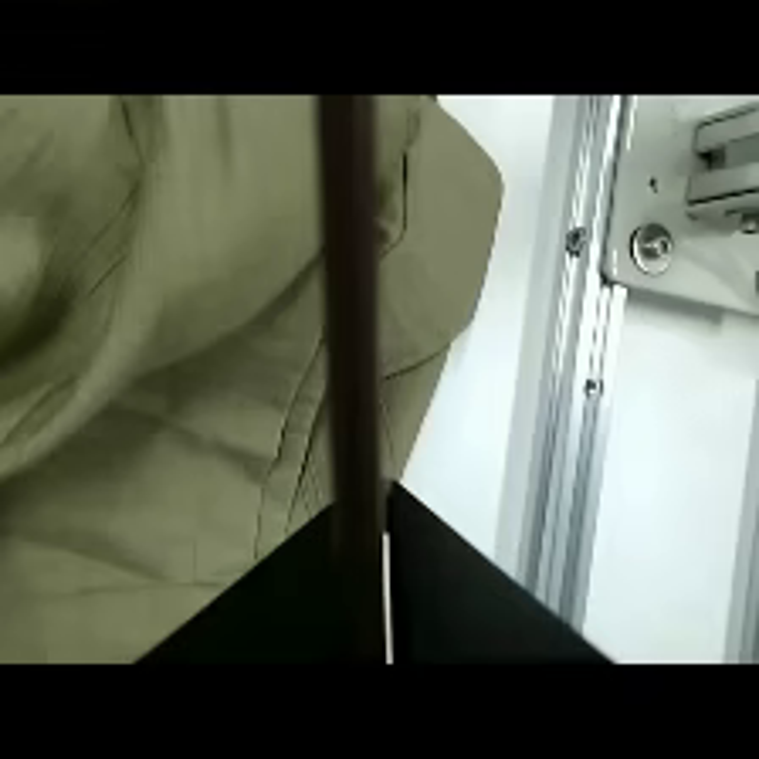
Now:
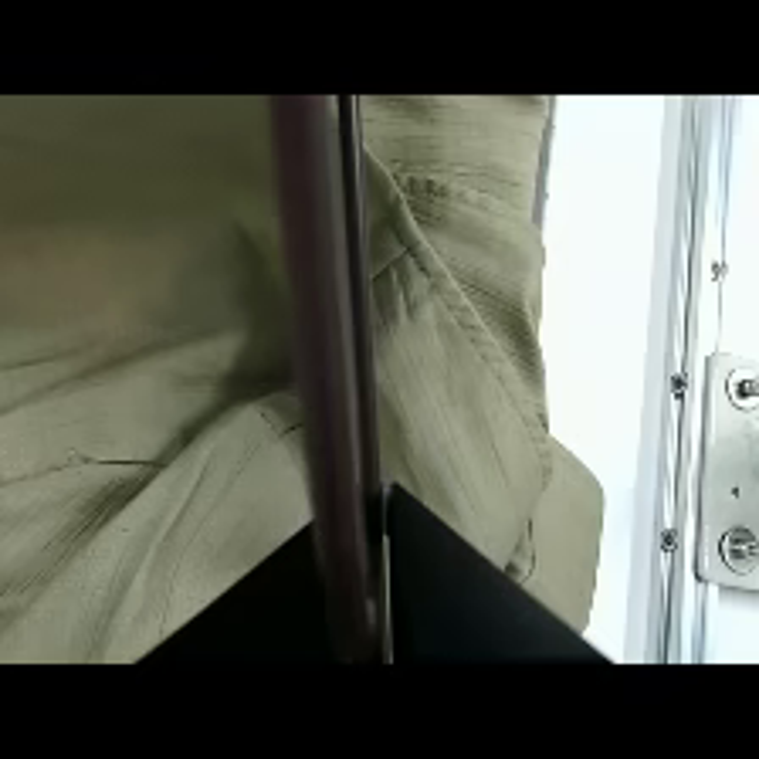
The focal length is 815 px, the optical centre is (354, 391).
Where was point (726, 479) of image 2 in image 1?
[644, 168]
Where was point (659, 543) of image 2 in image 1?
[564, 244]
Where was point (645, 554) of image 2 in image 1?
[548, 255]
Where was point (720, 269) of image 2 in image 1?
out of view
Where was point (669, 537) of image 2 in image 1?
[576, 235]
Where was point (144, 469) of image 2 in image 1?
out of view
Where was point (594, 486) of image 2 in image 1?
[492, 169]
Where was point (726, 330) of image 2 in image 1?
out of view
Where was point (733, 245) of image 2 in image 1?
out of view
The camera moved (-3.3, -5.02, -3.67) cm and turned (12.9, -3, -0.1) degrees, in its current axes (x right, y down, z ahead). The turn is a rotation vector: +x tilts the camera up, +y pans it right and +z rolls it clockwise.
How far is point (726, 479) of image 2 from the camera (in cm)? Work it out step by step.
Same point in image 1: (644, 168)
Lens distortion: small
Without the rotation = (644, 168) rotated by (-12.9, 3, 0.1) degrees = (682, 355)
Shift in y = 355 - 479 = -124 px
Pixels from centre = 355 - 391 = -36 px
Depth = (focal length · move down - pixels from centre · move ahead) / shift = (815 · (-5.02) - (-36) · (-3.67)) / (-124) = (-4091.3 - 132.12) / (-124) = -4223.42 / (-124) = 34.1 cm
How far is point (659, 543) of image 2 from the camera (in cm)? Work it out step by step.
Same point in image 1: (564, 244)
Lens distortion: small
Without the rotation = (564, 244) rotated by (-12.9, 3, 0.1) degrees = (607, 429)
Shift in y = 429 - 543 = -114 px
Pixels from centre = 429 - 391 = 38 px
Depth = (focal length · move down - pixels from centre · move ahead) / shift = (815 · (-5.02) - 38 · (-3.67)) / (-114) = (-4091.3 - (-139.46)) / (-114) = -3951.84 / (-114) = 34.7 cm
